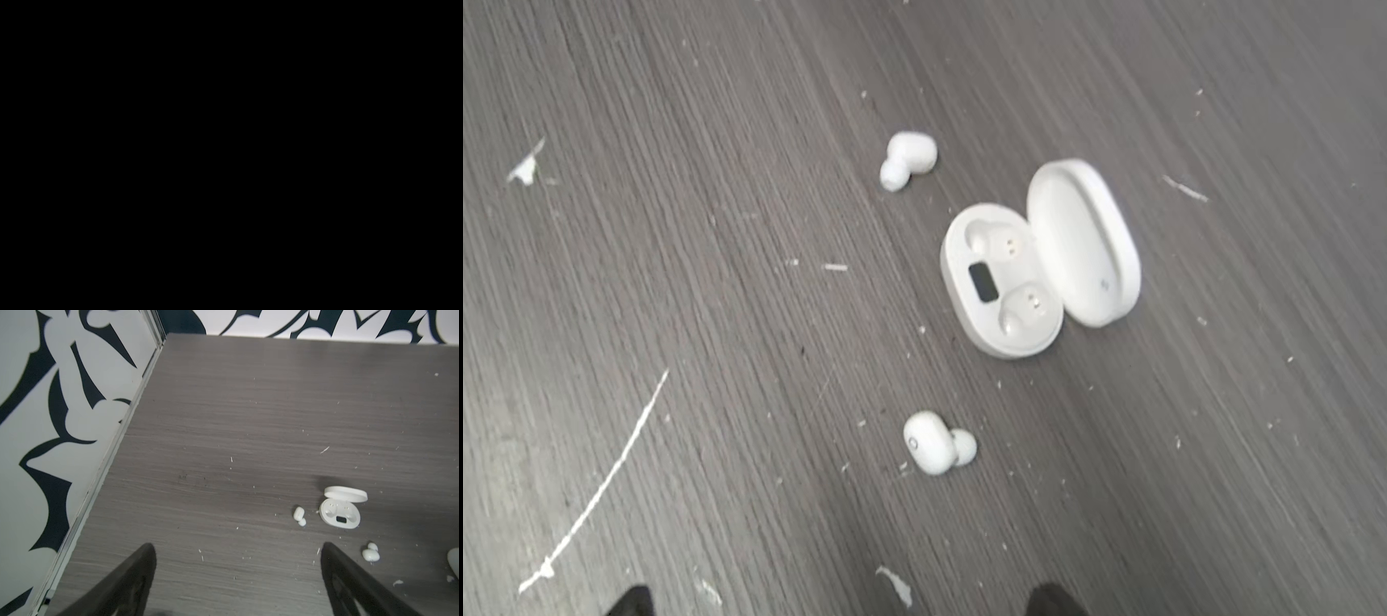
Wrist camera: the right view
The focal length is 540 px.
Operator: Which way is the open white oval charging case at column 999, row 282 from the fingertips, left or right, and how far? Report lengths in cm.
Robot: right 6.2 centimeters
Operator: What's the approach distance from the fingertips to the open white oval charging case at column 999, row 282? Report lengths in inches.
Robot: approx. 5.1 inches
